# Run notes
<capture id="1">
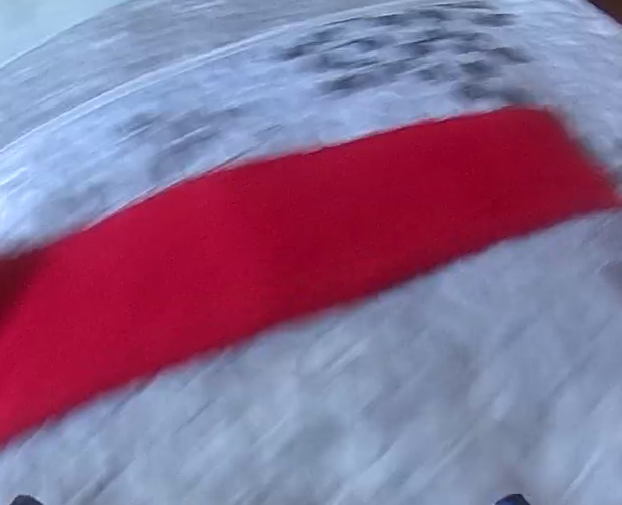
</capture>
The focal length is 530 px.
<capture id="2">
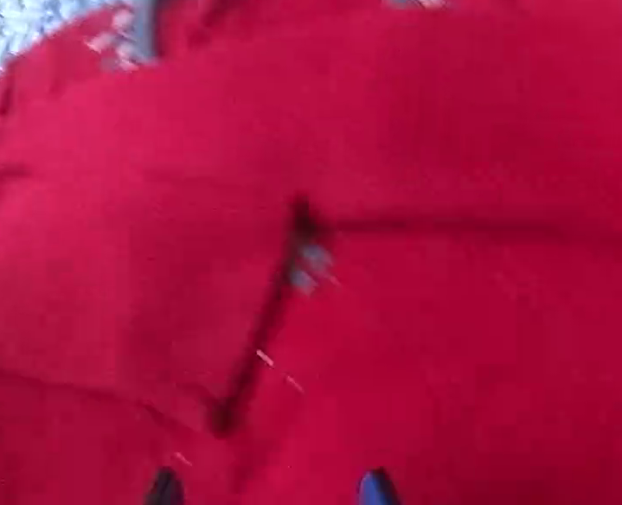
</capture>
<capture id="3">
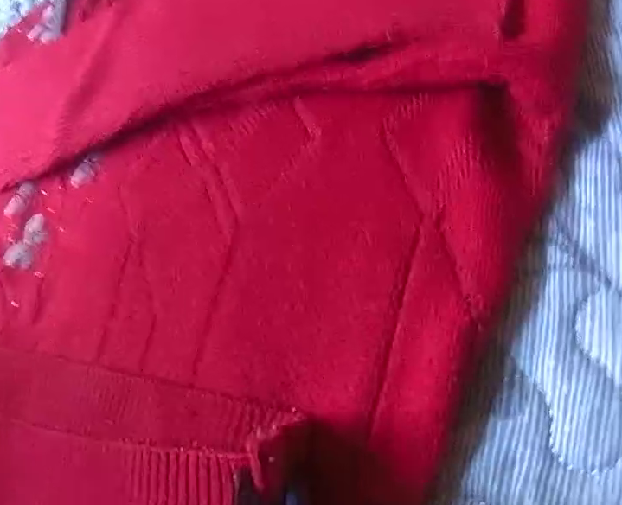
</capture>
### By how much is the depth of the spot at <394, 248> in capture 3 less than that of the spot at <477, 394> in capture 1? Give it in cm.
7.4 centimeters

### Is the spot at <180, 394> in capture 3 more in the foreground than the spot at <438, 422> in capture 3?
no

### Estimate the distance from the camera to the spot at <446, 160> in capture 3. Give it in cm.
14.0 centimeters

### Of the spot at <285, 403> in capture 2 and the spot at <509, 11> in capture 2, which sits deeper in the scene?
the spot at <509, 11> in capture 2

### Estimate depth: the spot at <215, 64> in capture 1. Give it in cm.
36.1 centimeters

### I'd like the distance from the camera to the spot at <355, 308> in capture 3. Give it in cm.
13.9 centimeters

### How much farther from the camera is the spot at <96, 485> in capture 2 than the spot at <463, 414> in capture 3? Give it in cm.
3.7 centimeters

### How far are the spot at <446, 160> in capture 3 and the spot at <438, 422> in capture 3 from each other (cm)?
6.9 centimeters

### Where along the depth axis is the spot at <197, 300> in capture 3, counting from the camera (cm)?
16.5 centimeters

